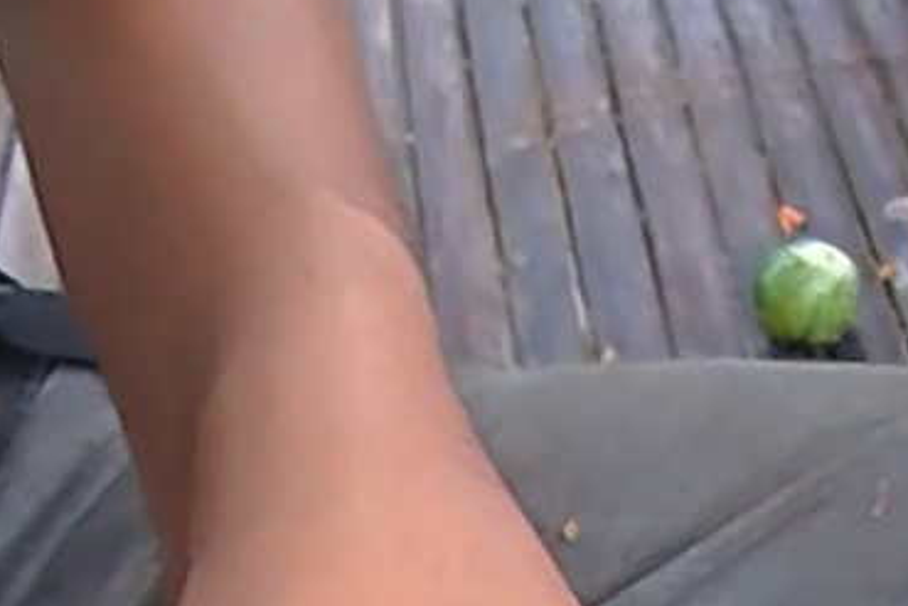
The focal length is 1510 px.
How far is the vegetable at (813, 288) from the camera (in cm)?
55.4
